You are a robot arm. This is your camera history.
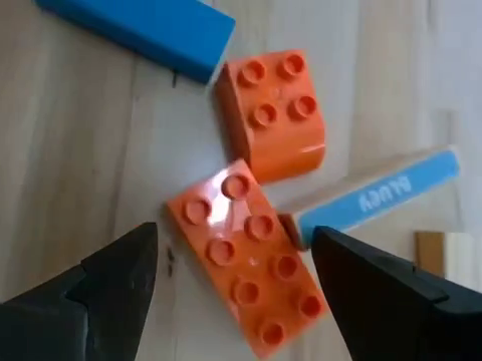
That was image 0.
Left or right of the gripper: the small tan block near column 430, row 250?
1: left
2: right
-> 2
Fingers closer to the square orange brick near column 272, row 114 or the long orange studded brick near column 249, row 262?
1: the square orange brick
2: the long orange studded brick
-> 2
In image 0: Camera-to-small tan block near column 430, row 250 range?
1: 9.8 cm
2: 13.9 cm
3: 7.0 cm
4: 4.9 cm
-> 2
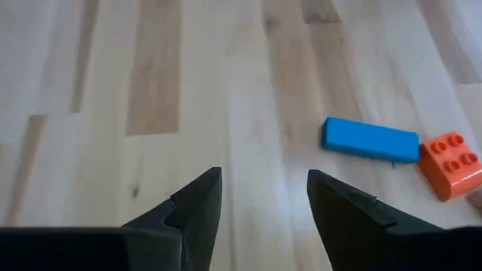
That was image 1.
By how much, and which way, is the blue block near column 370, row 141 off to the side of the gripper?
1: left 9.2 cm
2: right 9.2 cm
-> 2
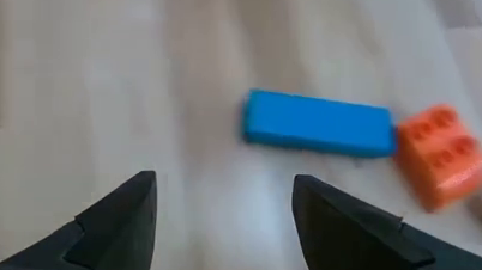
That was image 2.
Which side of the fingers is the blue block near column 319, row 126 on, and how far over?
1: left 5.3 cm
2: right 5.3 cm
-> 2
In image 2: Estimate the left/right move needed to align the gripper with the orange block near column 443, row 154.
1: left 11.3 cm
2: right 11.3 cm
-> 2
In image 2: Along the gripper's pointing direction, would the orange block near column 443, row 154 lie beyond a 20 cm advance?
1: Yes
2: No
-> 2
